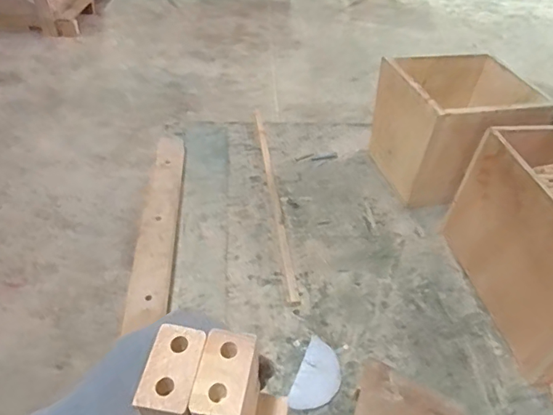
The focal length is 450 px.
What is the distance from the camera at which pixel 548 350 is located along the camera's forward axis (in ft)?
2.059

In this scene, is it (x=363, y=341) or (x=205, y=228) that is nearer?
(x=363, y=341)

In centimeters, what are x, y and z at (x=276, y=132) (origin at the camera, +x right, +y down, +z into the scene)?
(-0.1, -18.5, 110.5)

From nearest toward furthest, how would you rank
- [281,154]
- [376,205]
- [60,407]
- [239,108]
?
[60,407]
[376,205]
[281,154]
[239,108]

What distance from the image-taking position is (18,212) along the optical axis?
78.86 inches

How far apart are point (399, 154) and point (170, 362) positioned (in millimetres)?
780

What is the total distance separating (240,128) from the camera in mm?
1117

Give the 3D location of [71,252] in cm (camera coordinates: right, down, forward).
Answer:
(-80.5, 17.8, 176.7)

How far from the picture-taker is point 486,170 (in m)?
0.745

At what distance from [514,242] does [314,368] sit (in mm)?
364

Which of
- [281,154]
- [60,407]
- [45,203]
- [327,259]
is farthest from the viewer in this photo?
[45,203]

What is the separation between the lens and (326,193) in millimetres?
950

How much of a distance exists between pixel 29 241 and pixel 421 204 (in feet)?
5.212

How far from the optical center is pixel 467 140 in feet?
2.715

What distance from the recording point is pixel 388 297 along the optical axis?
0.759 meters

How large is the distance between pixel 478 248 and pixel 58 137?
2172mm

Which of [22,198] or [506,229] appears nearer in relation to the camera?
[506,229]

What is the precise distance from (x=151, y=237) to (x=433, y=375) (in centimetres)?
49.5

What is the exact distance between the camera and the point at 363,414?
1.899 feet

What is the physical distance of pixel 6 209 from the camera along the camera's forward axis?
199.5 cm

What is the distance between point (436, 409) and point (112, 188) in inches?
71.81

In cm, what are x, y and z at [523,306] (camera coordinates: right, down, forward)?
(37.8, 15.2, 68.7)

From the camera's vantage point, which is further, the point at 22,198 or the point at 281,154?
the point at 22,198
